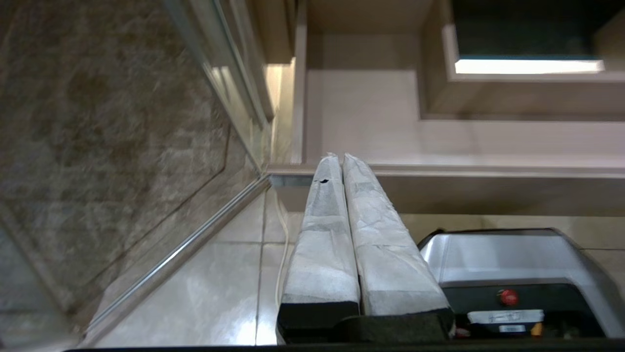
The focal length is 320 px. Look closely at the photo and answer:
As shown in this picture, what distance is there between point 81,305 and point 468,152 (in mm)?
863

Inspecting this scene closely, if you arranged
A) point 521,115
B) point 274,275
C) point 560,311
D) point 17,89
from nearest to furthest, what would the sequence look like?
point 560,311, point 521,115, point 274,275, point 17,89

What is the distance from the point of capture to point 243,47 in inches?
22.16

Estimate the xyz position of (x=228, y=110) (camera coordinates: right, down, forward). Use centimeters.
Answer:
(-12.8, -10.6, 49.3)

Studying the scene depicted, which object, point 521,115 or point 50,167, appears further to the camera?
point 50,167

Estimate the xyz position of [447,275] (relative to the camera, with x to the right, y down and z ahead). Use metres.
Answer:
(0.223, 0.158, 0.522)

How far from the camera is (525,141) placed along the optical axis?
0.590 m

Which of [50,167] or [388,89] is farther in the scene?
[50,167]

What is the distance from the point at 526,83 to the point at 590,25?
0.363 m

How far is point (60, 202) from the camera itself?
2.511ft

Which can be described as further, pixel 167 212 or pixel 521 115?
pixel 167 212

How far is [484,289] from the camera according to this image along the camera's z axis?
523 mm

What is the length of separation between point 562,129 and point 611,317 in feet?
1.075

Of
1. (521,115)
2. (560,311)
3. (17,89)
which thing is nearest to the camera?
(560,311)

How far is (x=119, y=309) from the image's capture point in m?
0.688

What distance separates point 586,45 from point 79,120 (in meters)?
1.197

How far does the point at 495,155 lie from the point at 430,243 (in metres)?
0.208

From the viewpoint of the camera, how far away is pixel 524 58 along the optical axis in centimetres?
66.9

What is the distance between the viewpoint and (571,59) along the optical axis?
666 mm

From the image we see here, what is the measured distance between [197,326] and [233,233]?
0.210 meters

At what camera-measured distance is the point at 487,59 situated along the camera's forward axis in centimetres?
66.9

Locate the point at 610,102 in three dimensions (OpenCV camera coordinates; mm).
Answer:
(520, -133, 552)

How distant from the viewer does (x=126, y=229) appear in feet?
2.436
